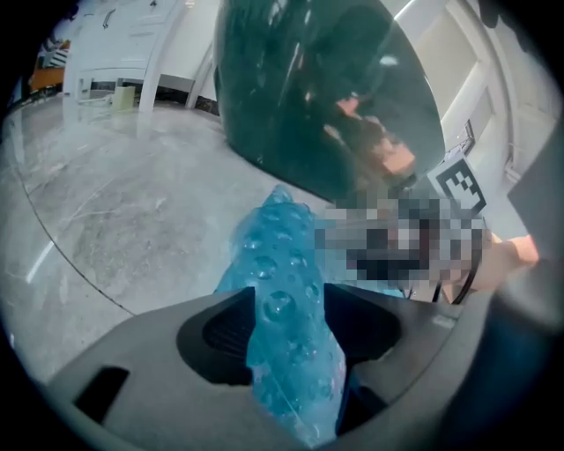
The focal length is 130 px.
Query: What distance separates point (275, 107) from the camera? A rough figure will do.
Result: I'd estimate 26 centimetres.
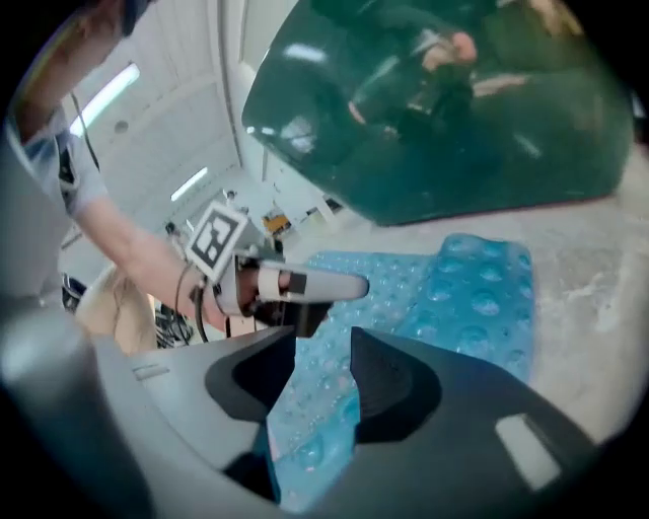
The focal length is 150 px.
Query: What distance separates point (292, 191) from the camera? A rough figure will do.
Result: I'd estimate 126 centimetres.
